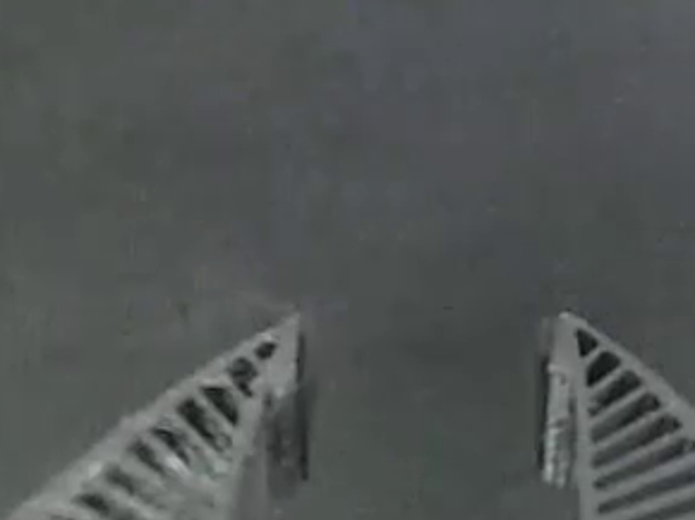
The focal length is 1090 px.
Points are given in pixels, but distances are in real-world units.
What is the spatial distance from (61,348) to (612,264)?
0.13 metres

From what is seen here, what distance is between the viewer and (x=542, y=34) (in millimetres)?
273

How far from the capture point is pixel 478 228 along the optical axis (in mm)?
256

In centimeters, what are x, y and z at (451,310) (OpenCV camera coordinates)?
(2.4, 1.2, 25.0)

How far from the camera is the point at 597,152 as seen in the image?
265 millimetres

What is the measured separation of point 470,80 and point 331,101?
0.04 meters

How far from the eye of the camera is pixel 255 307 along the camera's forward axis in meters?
0.24

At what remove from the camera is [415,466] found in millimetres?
239

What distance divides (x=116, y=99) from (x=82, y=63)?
0.01 m

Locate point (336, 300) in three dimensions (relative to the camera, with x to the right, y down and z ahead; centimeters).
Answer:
(-0.2, 0.9, 24.7)

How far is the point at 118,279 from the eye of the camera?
242 millimetres

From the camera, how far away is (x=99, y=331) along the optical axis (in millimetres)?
239

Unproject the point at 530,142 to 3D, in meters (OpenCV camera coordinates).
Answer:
(0.045, -0.029, 0.264)

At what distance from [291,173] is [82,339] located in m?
0.06

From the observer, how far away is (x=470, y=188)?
10.17 inches

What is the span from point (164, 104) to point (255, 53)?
25 mm

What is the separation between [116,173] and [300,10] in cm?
6.1

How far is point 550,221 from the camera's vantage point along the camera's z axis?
258 mm
